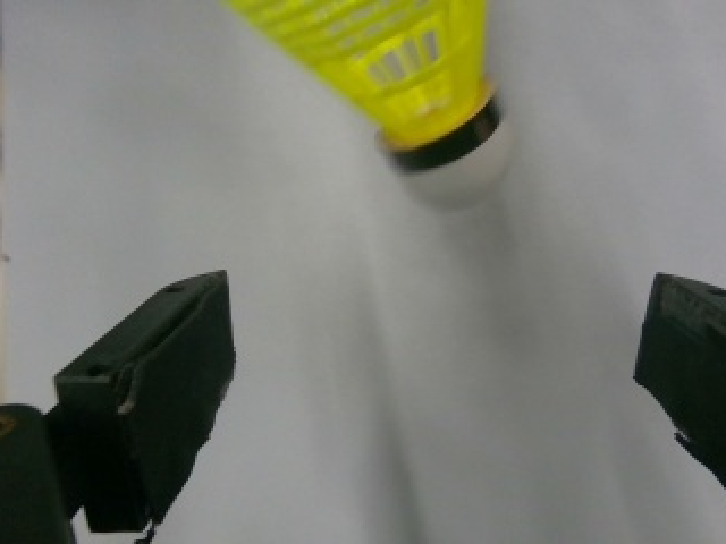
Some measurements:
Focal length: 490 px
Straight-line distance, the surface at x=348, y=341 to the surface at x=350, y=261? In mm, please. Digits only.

32

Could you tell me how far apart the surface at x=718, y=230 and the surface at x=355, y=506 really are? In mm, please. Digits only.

189

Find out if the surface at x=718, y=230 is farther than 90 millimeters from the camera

yep

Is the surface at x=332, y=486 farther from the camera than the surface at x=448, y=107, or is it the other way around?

surface at x=332, y=486

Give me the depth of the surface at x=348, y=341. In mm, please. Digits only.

191

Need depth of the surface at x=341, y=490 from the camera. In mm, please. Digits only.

177

